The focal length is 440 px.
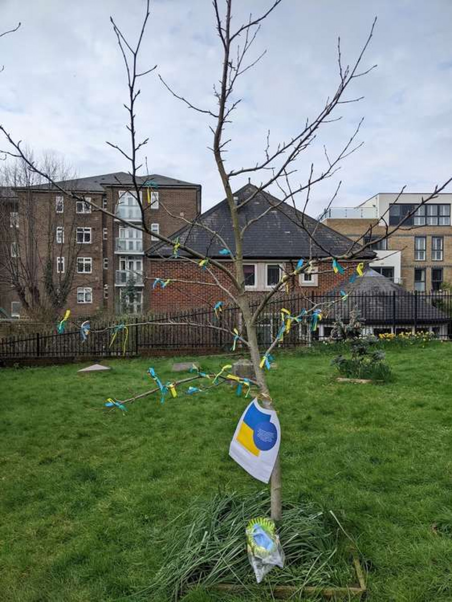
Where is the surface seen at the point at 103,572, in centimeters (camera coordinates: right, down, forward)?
(-82, 182, 294)

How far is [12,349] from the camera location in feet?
44.3

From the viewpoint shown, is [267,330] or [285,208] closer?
[267,330]

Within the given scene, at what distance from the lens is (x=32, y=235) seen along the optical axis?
22547mm

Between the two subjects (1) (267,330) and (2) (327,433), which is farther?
(1) (267,330)

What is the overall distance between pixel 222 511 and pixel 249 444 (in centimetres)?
89

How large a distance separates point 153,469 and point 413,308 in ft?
42.3

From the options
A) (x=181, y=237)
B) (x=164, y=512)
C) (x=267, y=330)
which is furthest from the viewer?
(x=181, y=237)

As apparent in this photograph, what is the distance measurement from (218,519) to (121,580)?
28.6 inches

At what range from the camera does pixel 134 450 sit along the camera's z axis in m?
5.28

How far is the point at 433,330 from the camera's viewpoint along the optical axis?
15469 millimetres

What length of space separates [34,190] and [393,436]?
69.3ft

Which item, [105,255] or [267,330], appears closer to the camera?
[267,330]

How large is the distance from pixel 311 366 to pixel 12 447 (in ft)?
22.5

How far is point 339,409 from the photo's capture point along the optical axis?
6.48m

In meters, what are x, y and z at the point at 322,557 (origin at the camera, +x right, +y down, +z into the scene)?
(0.61, 1.63, 2.79)

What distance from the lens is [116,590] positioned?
276 centimetres

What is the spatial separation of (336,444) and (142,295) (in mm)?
33963

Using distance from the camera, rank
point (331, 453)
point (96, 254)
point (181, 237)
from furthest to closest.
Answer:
1. point (96, 254)
2. point (181, 237)
3. point (331, 453)

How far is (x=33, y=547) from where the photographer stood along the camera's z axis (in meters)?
3.30

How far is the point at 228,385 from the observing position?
8680mm

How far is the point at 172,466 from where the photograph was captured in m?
4.70

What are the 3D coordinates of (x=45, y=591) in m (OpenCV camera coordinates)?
(-1.14, 1.83, 2.78)
